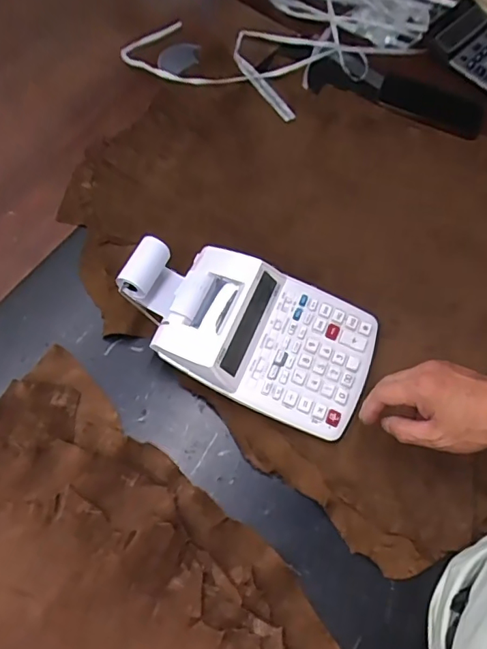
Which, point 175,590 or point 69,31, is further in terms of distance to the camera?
point 69,31

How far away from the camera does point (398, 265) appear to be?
639 mm

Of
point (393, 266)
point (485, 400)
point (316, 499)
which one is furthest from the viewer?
point (393, 266)

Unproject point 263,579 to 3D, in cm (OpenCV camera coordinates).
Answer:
(1.9, 24.3, 49.0)

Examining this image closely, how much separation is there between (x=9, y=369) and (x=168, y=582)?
279mm

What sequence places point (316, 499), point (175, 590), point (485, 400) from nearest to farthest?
point (485, 400)
point (175, 590)
point (316, 499)

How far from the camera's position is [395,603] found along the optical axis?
1.619 feet

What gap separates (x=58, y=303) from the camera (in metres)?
0.61

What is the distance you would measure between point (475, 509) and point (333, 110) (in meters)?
0.57

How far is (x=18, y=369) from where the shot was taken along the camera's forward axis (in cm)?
56.2

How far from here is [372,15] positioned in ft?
2.87

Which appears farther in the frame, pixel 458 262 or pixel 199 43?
pixel 199 43

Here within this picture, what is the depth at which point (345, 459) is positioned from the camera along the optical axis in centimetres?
54.0

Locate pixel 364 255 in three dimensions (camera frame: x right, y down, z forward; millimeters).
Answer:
(151, -86, 643)

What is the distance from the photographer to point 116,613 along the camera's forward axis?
0.46m

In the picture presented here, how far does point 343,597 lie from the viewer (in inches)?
19.41

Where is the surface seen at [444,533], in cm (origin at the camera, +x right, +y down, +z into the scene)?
(20.2, 21.0, 51.9)

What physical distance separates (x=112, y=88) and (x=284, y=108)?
0.26 meters

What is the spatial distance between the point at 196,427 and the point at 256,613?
184 mm

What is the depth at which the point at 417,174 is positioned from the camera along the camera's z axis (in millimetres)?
739

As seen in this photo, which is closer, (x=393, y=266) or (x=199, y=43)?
(x=393, y=266)

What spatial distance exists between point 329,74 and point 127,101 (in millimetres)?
325

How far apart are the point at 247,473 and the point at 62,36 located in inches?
28.72
